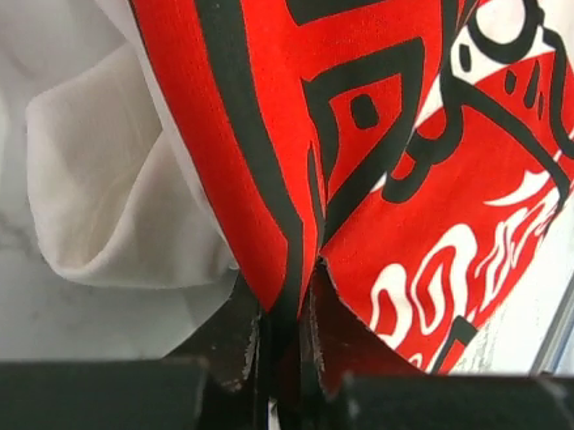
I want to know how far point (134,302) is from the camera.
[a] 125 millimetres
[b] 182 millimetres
a
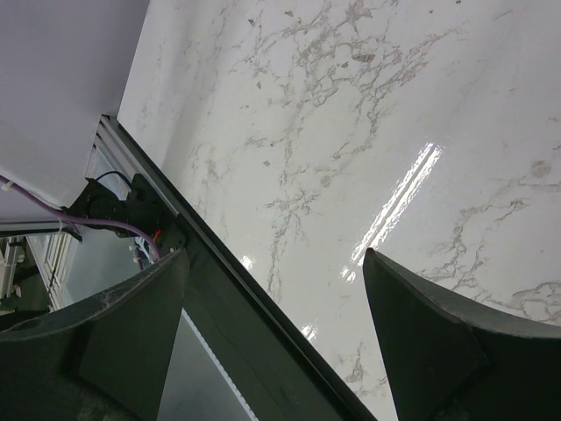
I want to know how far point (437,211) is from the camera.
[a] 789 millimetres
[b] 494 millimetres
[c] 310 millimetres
c
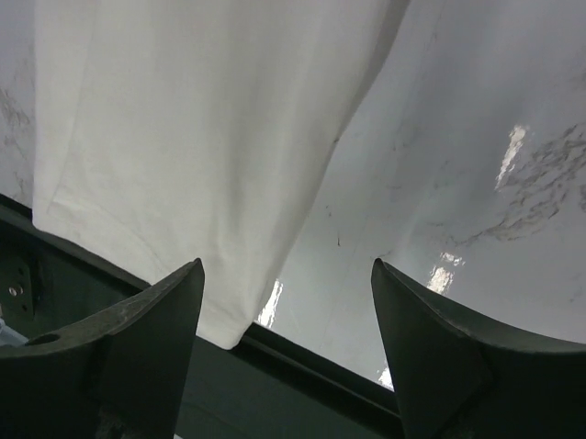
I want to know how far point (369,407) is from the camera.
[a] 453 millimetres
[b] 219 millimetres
b
